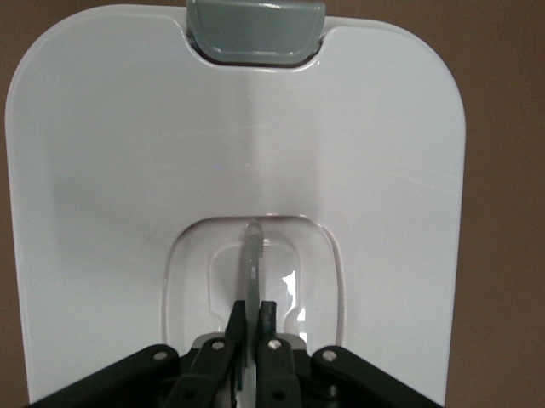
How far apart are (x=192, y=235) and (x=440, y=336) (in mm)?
148

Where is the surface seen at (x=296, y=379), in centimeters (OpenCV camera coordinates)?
(0.6, 4.9, 9.3)

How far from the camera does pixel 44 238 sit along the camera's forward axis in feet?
0.524

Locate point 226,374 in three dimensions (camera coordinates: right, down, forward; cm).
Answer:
(-1.5, 5.3, 10.4)

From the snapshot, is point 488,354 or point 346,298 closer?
point 346,298

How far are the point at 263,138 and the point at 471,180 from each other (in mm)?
272

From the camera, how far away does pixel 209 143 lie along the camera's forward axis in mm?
159

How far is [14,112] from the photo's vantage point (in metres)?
0.152

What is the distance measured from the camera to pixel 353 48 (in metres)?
0.158

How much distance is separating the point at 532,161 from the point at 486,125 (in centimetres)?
6.5

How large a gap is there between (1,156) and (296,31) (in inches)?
6.15

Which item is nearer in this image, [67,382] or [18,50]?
[67,382]

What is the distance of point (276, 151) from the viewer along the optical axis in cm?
16.2

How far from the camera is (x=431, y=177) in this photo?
16.9 cm

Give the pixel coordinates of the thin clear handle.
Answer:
[253, 263]

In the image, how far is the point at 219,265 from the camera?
0.558 feet

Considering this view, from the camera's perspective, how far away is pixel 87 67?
0.149m
